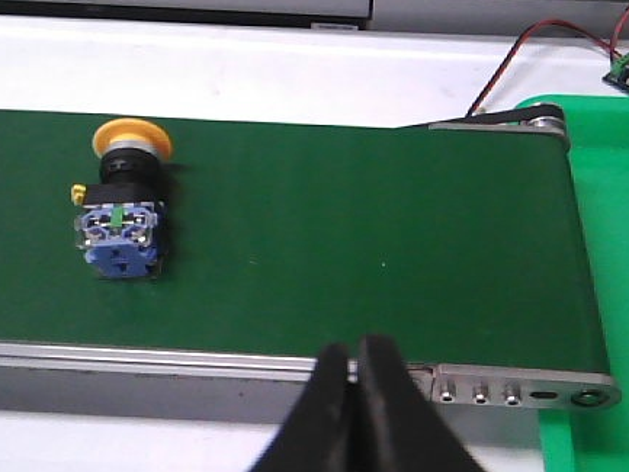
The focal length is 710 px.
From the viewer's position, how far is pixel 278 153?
15.41 inches

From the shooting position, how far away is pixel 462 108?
1.673 ft

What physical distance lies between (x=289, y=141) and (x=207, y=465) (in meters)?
0.172

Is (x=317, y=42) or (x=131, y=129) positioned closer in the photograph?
(x=131, y=129)

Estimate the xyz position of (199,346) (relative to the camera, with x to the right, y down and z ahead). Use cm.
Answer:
(-5.0, 4.8, 32.2)

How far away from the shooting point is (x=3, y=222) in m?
0.364

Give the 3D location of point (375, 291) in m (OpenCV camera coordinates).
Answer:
(0.029, 0.026, 0.336)

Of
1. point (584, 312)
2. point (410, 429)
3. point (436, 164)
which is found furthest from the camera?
point (436, 164)

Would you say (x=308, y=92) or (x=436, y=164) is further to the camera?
(x=308, y=92)

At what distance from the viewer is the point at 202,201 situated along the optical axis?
372 mm

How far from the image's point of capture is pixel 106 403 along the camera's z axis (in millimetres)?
367

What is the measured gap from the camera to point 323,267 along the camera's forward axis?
1.131 ft

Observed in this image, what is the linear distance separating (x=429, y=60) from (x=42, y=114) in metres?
0.284

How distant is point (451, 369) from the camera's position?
310 mm

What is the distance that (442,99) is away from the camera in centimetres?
51.7

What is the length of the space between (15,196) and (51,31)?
0.809 feet

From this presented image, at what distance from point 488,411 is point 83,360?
7.66 inches

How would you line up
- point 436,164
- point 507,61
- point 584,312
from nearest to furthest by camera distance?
point 584,312 → point 436,164 → point 507,61

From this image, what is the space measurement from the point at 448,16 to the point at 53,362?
0.395 m

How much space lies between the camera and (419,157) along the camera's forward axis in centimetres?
38.8

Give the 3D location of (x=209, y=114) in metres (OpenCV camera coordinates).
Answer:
(-0.074, -0.087, 0.510)

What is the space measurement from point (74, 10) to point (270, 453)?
1.881 ft
